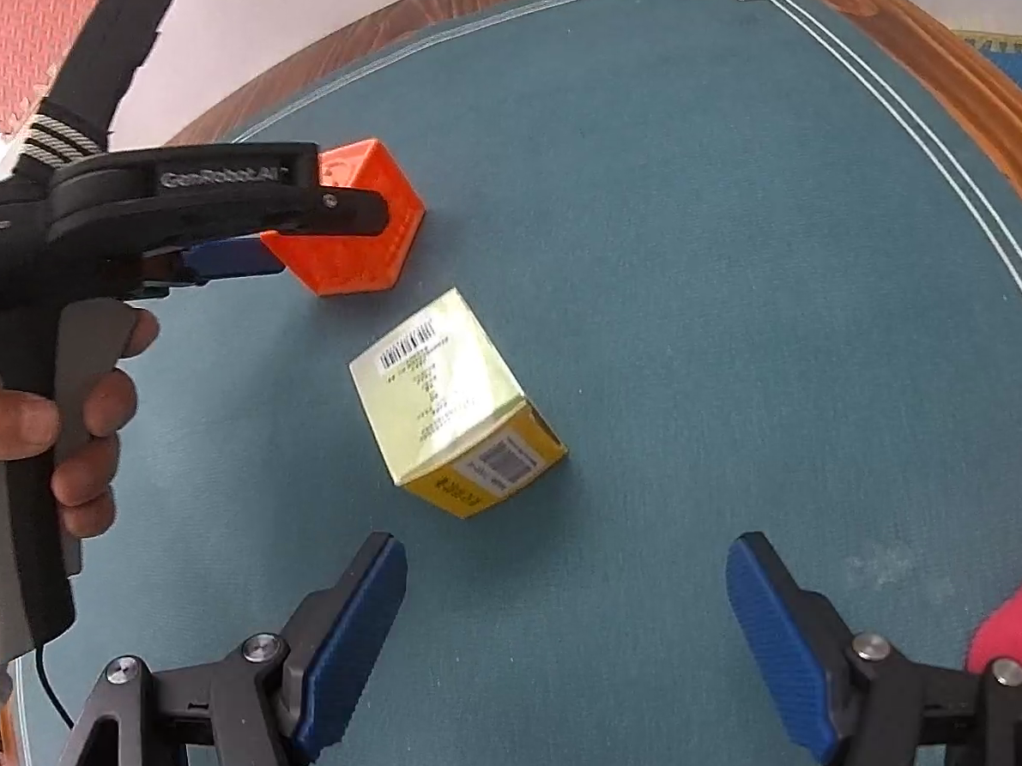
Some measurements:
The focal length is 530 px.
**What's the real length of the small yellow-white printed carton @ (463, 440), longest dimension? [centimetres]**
My estimate is 6.6 centimetres.

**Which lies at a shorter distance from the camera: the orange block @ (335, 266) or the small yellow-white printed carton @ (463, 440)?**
Going with the small yellow-white printed carton.

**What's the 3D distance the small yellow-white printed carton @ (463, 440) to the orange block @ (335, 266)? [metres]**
Around 0.140 metres, point to point.

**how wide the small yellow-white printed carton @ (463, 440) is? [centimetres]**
I'd say 4.5 centimetres.

